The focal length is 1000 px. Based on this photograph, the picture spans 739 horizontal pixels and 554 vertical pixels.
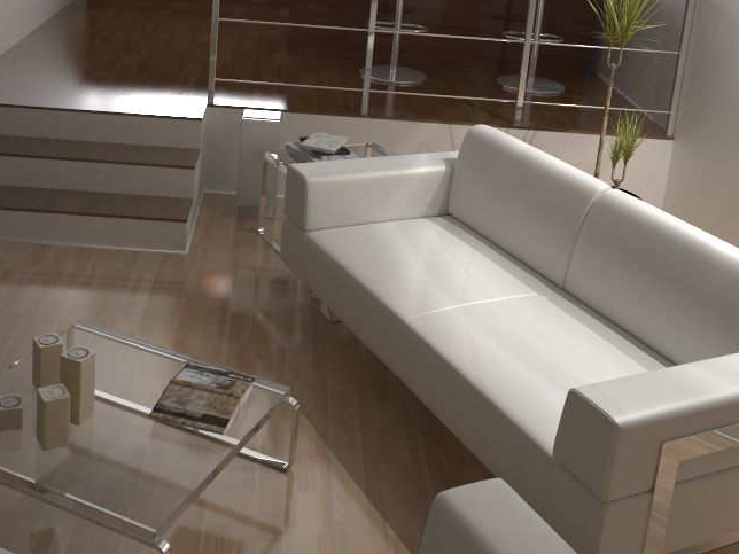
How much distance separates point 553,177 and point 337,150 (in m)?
1.08

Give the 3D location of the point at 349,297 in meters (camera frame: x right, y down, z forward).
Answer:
(-0.07, 0.06, 3.39)

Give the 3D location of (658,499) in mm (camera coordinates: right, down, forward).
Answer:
(655, 492, 2511)

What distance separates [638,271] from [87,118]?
2.62 meters

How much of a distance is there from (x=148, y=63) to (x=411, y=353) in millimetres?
3026

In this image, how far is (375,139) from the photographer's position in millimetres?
4924

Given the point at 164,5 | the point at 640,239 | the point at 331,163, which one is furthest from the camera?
the point at 164,5

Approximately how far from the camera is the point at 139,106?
465 centimetres

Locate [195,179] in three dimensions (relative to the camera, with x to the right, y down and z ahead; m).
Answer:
(-0.78, -0.43, 4.50)

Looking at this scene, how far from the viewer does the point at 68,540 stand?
2.68 metres

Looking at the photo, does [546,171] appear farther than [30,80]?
No

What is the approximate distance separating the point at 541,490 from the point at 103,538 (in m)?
1.10

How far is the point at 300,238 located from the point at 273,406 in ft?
3.12

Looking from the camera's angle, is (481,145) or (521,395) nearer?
(521,395)

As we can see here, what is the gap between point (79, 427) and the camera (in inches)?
105

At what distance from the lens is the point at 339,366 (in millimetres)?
3599

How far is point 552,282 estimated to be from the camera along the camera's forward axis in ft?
11.3

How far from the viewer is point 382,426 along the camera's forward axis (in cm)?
330

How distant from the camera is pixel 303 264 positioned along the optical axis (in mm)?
3680

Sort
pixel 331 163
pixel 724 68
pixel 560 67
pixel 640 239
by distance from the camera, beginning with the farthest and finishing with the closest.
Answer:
pixel 560 67, pixel 724 68, pixel 331 163, pixel 640 239

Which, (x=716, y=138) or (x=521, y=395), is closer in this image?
(x=521, y=395)

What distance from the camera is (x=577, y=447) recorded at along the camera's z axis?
248cm

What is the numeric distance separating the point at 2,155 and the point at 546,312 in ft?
8.19
